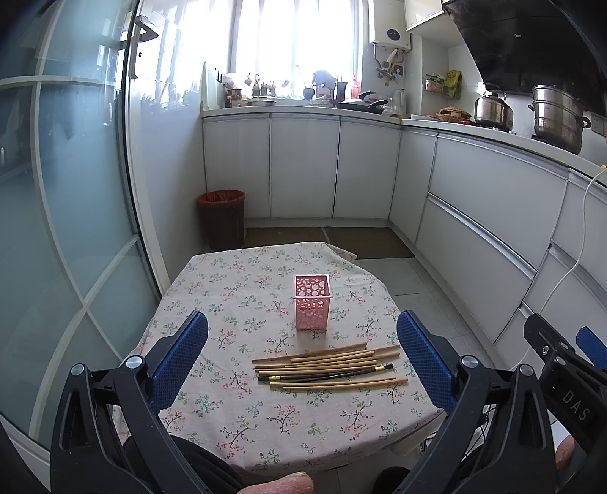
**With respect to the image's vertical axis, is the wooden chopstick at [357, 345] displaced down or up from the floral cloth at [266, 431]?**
up

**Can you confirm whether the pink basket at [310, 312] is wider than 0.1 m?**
no

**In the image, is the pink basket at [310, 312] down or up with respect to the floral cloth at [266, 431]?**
up

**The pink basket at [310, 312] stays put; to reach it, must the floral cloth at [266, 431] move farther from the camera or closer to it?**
farther

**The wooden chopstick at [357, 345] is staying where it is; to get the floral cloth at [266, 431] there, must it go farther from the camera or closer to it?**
farther

